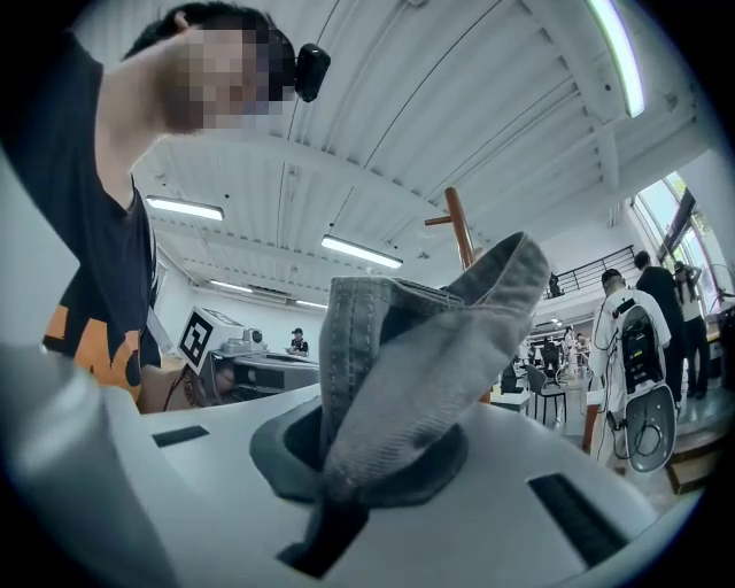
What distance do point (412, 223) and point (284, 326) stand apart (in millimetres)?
4378

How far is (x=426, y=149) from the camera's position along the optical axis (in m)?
1.21

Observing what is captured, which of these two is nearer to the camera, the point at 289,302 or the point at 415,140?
the point at 415,140

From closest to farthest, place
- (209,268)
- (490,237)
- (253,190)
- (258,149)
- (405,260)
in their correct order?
(258,149), (253,190), (490,237), (405,260), (209,268)

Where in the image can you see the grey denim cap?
(419, 357)

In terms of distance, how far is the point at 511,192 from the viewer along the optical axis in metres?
1.34

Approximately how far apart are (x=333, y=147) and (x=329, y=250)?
5.867 ft

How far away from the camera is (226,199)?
5.673 feet

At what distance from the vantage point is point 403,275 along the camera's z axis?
11.827 feet

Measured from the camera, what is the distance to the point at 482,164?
4.026 ft

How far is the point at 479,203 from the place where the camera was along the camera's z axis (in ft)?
5.46

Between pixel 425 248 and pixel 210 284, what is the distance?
228.57 inches

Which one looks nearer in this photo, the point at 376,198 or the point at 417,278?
the point at 376,198

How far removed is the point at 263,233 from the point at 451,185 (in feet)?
8.92

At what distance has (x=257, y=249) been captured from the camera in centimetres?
273.5

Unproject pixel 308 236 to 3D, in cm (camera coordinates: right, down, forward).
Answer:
(-91.2, -83.7, 251.6)

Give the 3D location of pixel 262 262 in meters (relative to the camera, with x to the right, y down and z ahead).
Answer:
(-2.271, -0.606, 3.378)

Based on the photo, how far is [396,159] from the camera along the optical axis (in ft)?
4.37
